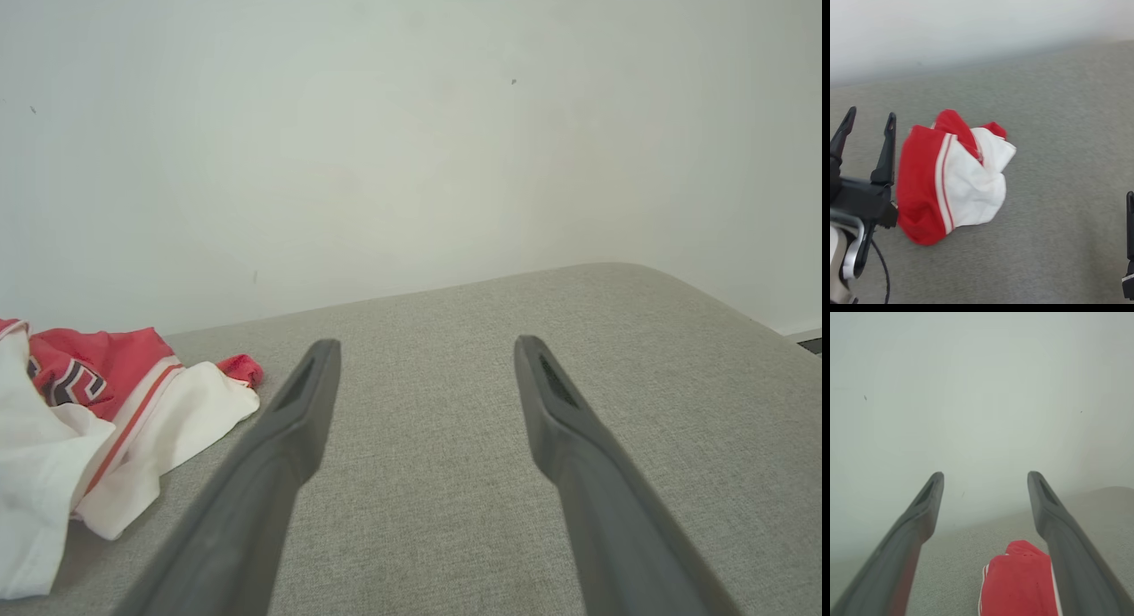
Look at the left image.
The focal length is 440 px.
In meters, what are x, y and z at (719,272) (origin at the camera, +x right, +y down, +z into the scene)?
(0.483, -0.058, 0.643)

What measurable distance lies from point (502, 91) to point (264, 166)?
0.308 meters

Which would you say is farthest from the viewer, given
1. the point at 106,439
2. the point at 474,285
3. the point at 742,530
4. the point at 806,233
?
the point at 806,233

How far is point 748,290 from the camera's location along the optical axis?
2.158 feet

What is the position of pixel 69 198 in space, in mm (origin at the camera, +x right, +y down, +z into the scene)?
(-416, -133, 561)

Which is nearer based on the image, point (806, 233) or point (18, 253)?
point (18, 253)

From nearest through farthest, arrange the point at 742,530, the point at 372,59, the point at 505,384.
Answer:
the point at 742,530 < the point at 505,384 < the point at 372,59

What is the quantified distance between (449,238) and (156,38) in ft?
1.320

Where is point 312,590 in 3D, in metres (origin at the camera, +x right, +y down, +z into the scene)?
(-0.044, 0.125, 0.185)

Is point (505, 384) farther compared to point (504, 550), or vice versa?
point (505, 384)

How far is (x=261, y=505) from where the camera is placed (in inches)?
2.65

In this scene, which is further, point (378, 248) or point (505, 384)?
point (378, 248)

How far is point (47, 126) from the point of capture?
53.2cm

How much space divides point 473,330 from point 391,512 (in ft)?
0.603

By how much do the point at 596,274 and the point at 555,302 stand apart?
9.7 centimetres

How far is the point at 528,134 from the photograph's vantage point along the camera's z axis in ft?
1.852

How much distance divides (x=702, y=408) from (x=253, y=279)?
1.782 feet

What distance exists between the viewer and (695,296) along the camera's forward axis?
1.289 ft

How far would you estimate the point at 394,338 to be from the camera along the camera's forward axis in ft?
1.213

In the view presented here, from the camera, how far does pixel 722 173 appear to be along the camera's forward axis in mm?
591

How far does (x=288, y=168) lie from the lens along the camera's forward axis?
565 millimetres

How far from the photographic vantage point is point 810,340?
67.6 centimetres

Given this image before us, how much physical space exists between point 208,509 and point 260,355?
0.329 m
